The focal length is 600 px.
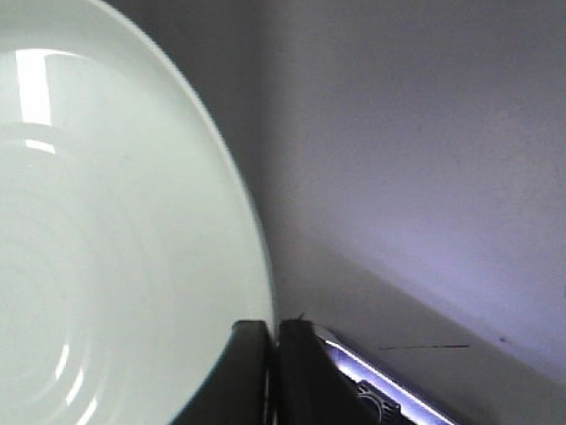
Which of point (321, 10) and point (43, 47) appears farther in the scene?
point (321, 10)

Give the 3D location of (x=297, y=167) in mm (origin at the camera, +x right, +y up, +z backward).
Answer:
(26, 85, -1125)

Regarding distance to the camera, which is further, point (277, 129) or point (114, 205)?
point (277, 129)

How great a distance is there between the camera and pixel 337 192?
110.0 cm

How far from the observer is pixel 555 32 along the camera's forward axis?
1.029 metres

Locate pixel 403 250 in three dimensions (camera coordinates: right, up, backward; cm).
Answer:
(21.1, -6.7, -106.3)

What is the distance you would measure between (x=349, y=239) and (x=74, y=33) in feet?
3.112

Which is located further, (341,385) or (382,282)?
(382,282)

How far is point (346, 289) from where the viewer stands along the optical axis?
1097 mm

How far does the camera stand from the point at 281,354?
10.2 centimetres

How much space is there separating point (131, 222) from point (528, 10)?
41.55 inches

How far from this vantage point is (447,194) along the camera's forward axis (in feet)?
3.478

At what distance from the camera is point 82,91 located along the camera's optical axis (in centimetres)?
16.6

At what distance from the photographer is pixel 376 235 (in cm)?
108.1

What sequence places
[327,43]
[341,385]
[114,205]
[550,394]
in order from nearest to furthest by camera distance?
[341,385] < [114,205] < [550,394] < [327,43]

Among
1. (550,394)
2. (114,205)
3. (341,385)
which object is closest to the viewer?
(341,385)

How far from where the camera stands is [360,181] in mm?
1093

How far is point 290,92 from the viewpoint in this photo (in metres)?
1.136

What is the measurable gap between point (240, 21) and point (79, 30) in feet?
3.511

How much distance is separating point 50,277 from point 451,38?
3.404ft

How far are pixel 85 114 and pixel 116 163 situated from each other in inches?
0.69

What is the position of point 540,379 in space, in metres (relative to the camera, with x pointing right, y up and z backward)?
(0.423, -0.274, -1.008)

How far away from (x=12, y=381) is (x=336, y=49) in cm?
103.3
